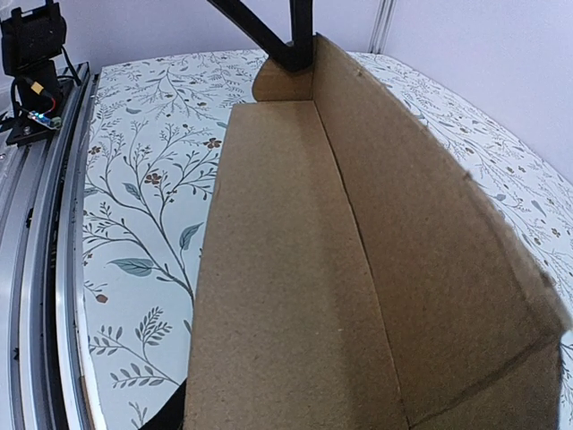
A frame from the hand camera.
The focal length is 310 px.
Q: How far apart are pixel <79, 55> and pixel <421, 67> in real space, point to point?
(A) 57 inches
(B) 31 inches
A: B
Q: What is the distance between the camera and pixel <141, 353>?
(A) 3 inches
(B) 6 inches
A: B
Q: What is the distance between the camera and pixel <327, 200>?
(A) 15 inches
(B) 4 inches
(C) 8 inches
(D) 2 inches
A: B
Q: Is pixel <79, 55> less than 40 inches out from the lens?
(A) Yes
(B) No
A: A
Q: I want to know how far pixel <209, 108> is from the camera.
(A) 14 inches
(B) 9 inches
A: A
